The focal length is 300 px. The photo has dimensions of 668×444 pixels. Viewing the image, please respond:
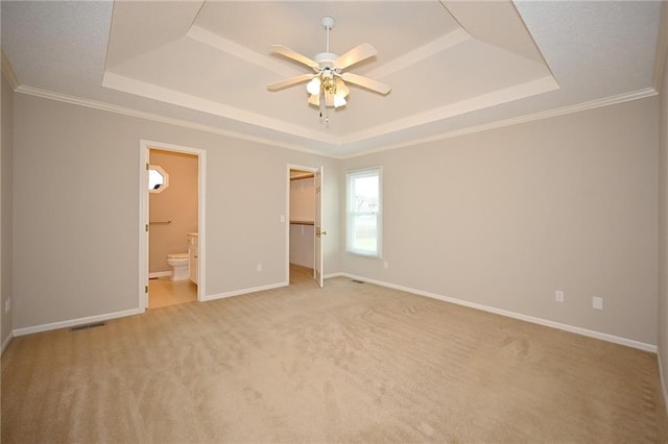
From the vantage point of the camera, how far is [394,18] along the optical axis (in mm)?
2797

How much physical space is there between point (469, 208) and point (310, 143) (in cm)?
275

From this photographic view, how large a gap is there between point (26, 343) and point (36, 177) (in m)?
1.64

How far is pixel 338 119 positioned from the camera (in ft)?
15.9

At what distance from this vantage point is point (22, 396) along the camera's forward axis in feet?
6.59

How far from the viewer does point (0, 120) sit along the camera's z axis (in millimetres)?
2559

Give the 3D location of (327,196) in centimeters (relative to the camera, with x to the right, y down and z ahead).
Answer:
(-13, -51, 596)

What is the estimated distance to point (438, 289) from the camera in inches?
179

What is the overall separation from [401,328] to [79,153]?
13.4 ft

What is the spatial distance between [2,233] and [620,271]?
583cm

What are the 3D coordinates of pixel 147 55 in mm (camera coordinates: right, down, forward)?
(-1844, -1647, 2977)

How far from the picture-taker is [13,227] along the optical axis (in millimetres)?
2994

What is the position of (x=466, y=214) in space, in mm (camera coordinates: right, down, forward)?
(1850, -110, 4215)

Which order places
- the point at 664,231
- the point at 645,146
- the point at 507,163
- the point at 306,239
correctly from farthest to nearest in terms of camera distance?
1. the point at 306,239
2. the point at 507,163
3. the point at 645,146
4. the point at 664,231

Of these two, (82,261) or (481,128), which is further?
(481,128)

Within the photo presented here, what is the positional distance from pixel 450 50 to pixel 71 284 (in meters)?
4.79

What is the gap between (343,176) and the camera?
6102 mm

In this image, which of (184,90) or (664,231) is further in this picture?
(184,90)

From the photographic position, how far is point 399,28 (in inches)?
116

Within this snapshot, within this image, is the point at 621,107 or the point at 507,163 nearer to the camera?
the point at 621,107

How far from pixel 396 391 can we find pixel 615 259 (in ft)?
8.92

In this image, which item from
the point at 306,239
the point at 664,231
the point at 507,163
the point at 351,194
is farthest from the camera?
the point at 306,239

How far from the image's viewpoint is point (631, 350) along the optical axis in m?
2.84
